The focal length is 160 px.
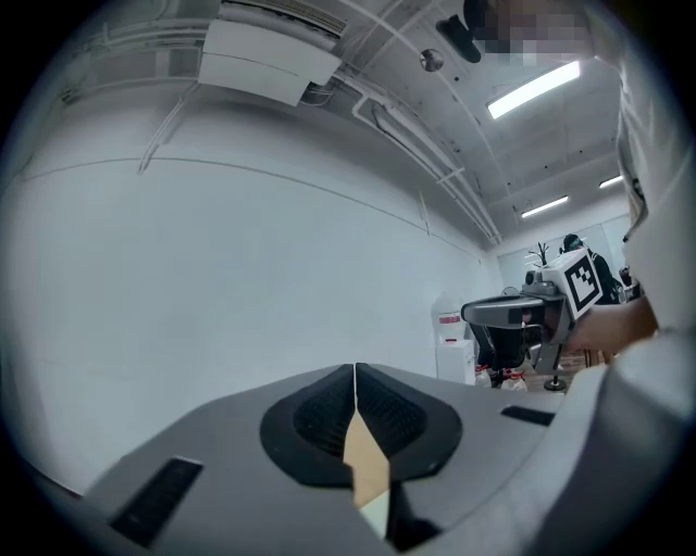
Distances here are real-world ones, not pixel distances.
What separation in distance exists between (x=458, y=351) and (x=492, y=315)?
145.1cm

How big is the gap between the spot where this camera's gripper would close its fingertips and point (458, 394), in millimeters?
66

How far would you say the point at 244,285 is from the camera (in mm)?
699

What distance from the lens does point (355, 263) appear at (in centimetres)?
111.0

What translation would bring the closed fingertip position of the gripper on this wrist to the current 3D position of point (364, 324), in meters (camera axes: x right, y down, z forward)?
(0.084, 0.229, 0.928)

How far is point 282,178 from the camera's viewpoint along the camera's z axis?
0.934 m

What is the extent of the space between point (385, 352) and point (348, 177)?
1452mm

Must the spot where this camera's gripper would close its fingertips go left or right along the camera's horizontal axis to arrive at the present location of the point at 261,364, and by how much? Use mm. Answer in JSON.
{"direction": "left", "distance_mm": 420}

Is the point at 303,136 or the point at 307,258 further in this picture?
the point at 303,136

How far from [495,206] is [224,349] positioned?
5665 mm

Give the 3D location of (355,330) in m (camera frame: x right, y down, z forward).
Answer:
(0.027, 0.310, 0.986)

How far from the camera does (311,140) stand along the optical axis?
1169mm

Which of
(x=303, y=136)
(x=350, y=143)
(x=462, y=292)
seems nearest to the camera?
(x=303, y=136)

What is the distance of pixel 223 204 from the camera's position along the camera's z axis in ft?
2.295

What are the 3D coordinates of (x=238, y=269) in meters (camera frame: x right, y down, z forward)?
(-0.536, -0.052, 0.697)

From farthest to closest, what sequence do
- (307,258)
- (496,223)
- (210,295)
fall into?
(496,223) > (307,258) > (210,295)

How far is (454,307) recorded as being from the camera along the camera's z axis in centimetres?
136.8

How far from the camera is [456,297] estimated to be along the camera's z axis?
1403mm

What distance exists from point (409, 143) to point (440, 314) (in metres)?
1.692

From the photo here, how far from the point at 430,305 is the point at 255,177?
5.850ft

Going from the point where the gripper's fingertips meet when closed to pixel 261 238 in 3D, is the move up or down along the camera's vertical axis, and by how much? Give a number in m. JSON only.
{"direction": "up", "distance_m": 0.278}

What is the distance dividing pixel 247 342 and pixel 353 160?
174.7 cm

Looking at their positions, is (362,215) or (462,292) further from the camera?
(462,292)

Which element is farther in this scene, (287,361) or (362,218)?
(362,218)

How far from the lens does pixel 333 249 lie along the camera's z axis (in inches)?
40.70

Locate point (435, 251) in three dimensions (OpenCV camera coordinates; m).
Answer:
(1.048, -0.363, 1.878)

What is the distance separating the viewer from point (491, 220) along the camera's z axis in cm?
255.5
